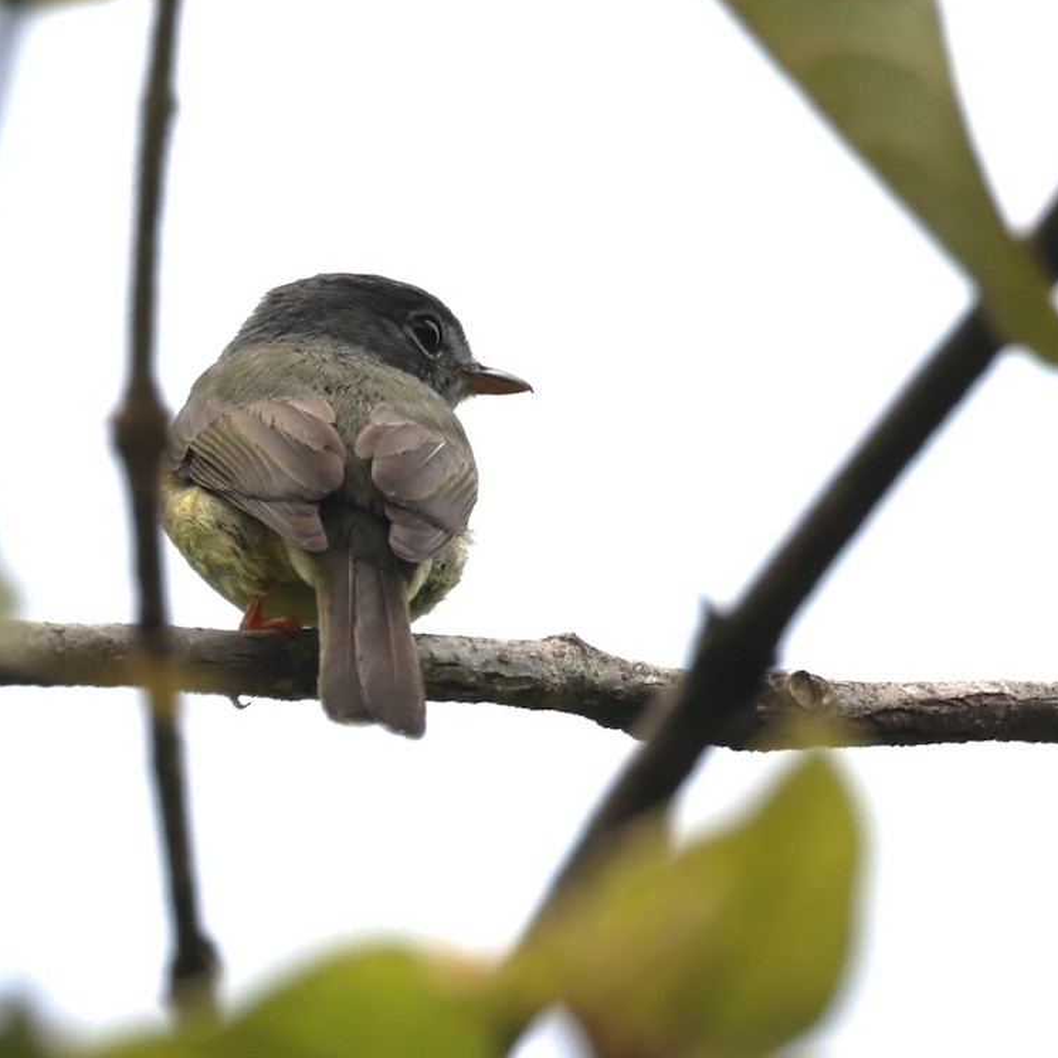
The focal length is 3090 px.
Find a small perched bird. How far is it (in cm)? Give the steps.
Location: (335, 478)
Edge pixels: (332, 274), (342, 719)
Size in pixels = sqrt((342 - 332)^2 + (719 - 274)^2) = 445 px
Physical size: about 9.5 cm
Distance = focal length * physical size / size in pixels = 3090 * 9.5 / 445 = 66.0 cm
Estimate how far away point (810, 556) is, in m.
0.287
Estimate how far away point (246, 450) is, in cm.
65.4
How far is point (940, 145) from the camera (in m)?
0.286
